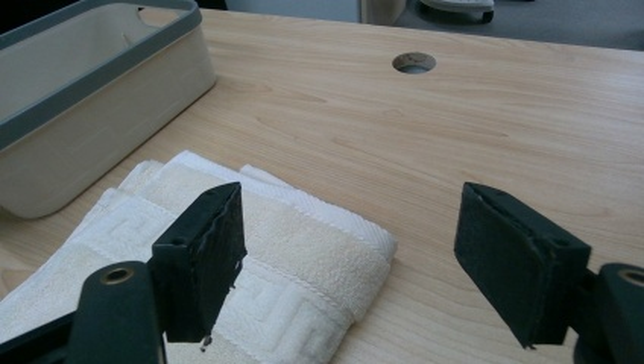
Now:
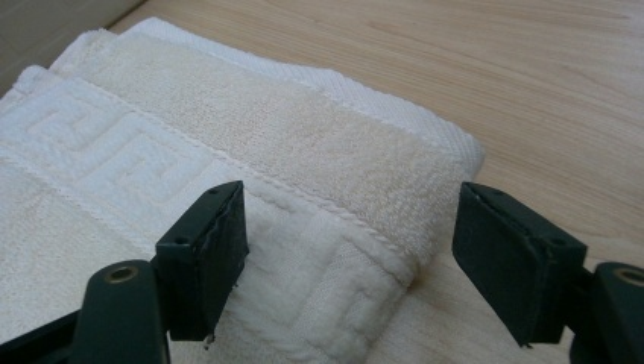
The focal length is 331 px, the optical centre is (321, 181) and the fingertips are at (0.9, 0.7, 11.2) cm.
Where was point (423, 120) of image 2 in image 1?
[355, 223]
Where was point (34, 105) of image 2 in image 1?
[113, 215]
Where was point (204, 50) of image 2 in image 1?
[220, 176]
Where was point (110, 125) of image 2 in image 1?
[161, 229]
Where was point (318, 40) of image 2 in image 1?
[297, 153]
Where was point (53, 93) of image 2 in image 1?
[125, 207]
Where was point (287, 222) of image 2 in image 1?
[271, 290]
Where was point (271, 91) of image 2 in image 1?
[262, 206]
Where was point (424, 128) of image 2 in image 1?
[355, 228]
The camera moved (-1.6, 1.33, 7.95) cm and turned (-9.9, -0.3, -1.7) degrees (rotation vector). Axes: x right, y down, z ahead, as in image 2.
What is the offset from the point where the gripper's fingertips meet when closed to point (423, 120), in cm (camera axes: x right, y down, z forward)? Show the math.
In image 1: (355, 223)
Lens distortion: small
With the camera's turn undone = (355, 223) rotated by (9.9, 0.3, 1.7) degrees = (356, 167)
Shift in x = 356 - 423 = -67 px
Pixels from centre = 356 - 321 = 35 px
Depth = (focal length × move right - pixels from centre × move ahead) / shift = (331 × (-1.6) - 35 × 7.95) / (-67) = (-529.6 - 278.25) / (-67) = -807.85 / (-67) = 12.1 cm
Right of the camera = (x - centre x) × depth / focal length = (423 - 321) × 12.1 / 331 = 3.7 cm
Down from the camera = (y - centre y) × depth / focal length = (120 - 181) × 12.1 / 331 = -2.2 cm
Offset = (right, down, depth) - fingertips = (3.7, -2.2, 12.1) - (0.9, 0.7, 11.2) = (2.8, -2.9, 0.9) cm
Is that point where the fingertips would close? no
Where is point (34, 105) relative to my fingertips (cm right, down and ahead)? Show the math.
In image 1: (113, 215)
Lens distortion: small
With the camera's turn undone = (113, 215) rotated by (9.9, 0.3, 1.7) degrees = (116, 152)
Shift in x = 116 - 34 = 82 px
Pixels from centre = 116 - 321 = -205 px
Depth = (focal length × move right - pixels from centre × move ahead) / shift = (331 × (-1.6) - (-205) × 7.95) / 82 = (-529.6 - (-1629.75)) / 82 = 1100.15 / 82 = 13.4 cm
Right of the camera = (x - centre x) × depth / focal length = (34 - 321) × 13.4 / 331 = -11.6 cm
Down from the camera = (y - centre y) × depth / focal length = (105 - 181) × 13.4 / 331 = -3.1 cm
Offset = (right, down, depth) - fingertips = (-11.6, -3.1, 13.4) - (0.9, 0.7, 11.2) = (-12.5, -3.8, 2.2) cm
Is that point where the fingertips would close? no
